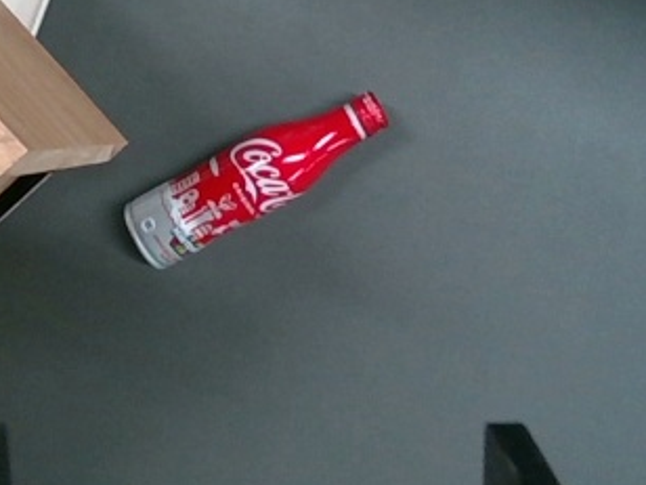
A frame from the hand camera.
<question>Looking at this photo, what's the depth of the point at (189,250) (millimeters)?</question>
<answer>553 millimeters.</answer>
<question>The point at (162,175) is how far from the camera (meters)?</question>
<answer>0.580 meters.</answer>
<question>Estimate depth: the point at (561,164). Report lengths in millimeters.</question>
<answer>577 millimeters.</answer>
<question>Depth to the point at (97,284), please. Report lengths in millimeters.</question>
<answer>596 millimeters.</answer>
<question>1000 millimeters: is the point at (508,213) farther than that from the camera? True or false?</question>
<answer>False.</answer>
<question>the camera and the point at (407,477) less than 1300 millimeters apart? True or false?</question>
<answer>True.</answer>
